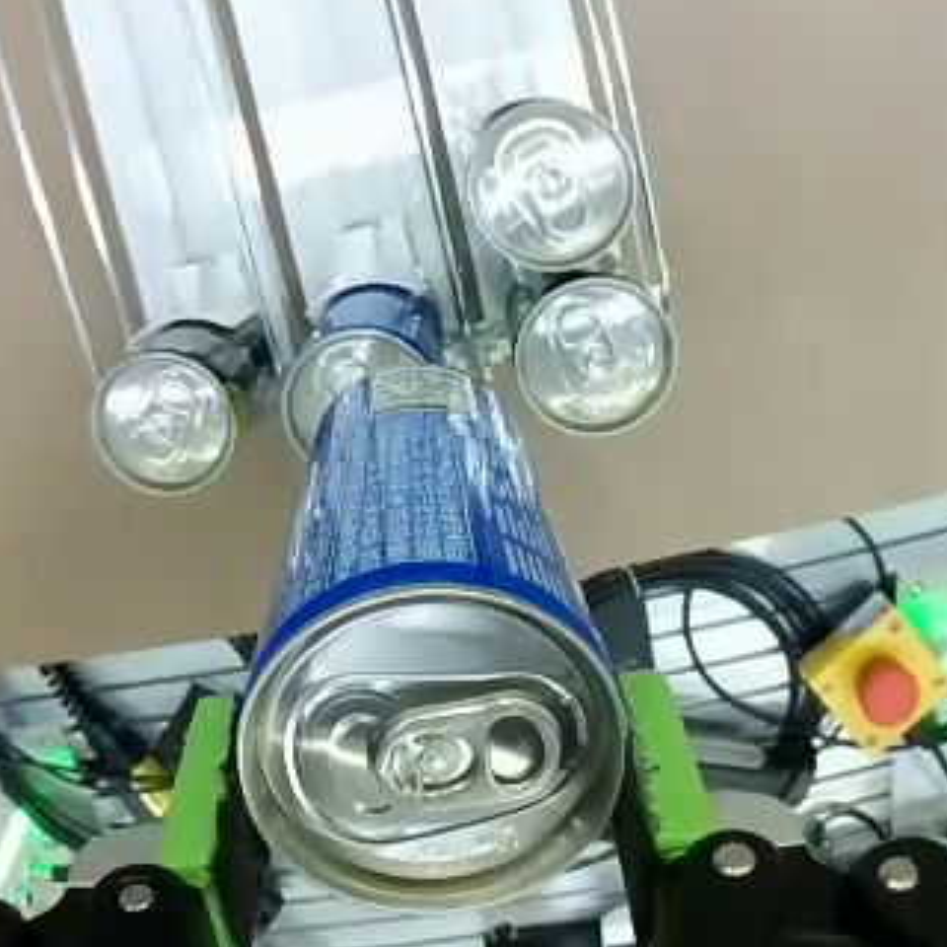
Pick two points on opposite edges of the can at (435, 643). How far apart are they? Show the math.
Actual size ≈ 4.4 cm
Opposite edges: (276, 598), (617, 695)
Size in the image = √((617 - 276)² + (695 - 598)²) = 355 px
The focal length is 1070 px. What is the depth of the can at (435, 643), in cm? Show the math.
Distance from the camera = focal length · actual size / size in the image = 1070 · 4.4 / 355 = 13.3 cm
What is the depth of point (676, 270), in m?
0.456
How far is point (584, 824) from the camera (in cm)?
12.7
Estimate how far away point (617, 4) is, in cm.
42.0
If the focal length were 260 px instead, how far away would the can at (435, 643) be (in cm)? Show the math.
Distance from the camera = focal length · actual size / size in the image = 260 · 4.4 / 355 = 3.2 cm
